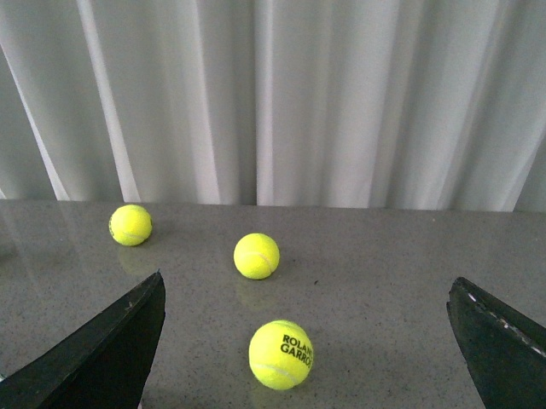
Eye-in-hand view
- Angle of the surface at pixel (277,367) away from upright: 29°
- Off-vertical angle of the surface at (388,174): 2°
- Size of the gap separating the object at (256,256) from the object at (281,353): 5 inches
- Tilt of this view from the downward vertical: 61°
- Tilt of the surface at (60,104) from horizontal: 85°
